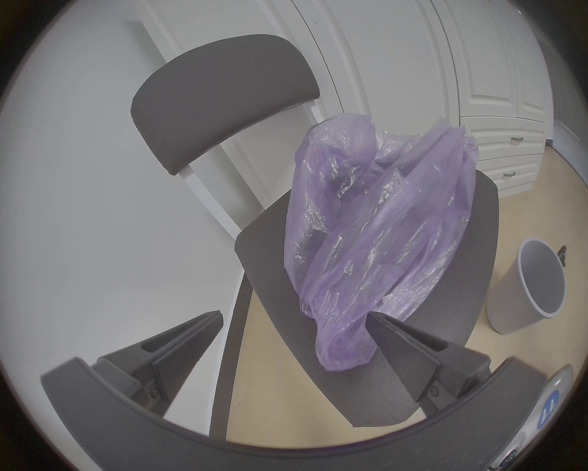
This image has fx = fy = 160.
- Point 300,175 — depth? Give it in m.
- Estimated at 0.149 m.
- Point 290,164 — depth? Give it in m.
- Estimated at 0.498 m.
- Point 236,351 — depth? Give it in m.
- Estimated at 0.561 m.
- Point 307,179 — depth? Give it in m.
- Estimated at 0.147 m.
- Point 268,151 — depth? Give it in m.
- Estimated at 0.465 m.
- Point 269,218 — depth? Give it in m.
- Estimated at 0.318 m.
